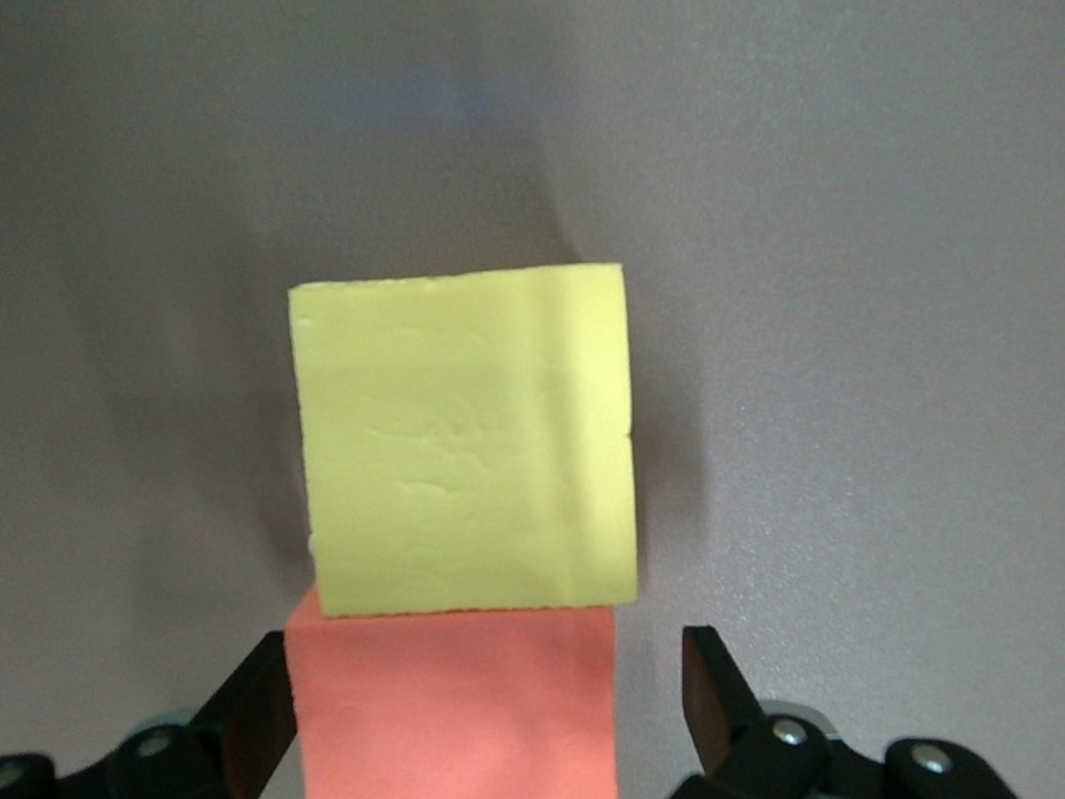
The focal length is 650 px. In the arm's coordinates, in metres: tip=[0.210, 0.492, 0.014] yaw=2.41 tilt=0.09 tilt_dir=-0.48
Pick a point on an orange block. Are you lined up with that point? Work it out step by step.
Orange block: pixel (453, 701)
Going straight down, the gripper lands at: (494, 636)
Offset right in the image ≈ -0.002 m
Offset up in the image ≈ 0.007 m, ignoring height (the point only appears below the landing spot because of the viewpoint)
Image right, in the arm's axes = (cos(yaw), sin(yaw)) = (cos(2.41), sin(2.41)) = (-0.744, 0.668)
Image up, in the arm's axes = (-sin(yaw), cos(yaw)) = (-0.668, -0.744)
Move = offset right × image right + offset up × image up = -0.002 × (-0.744, 0.668) + 0.007 × (-0.668, -0.744) = (-0.003, -0.007) m
Goal = tip + move = (0.210, 0.492) + (-0.003, -0.007) = (0.207, 0.485) m
Distance to move = √((-0.003)² + (-0.007)²) = 0.008 m
Lined up (within 0.02 m)? 0.008 < 0.02, so yes
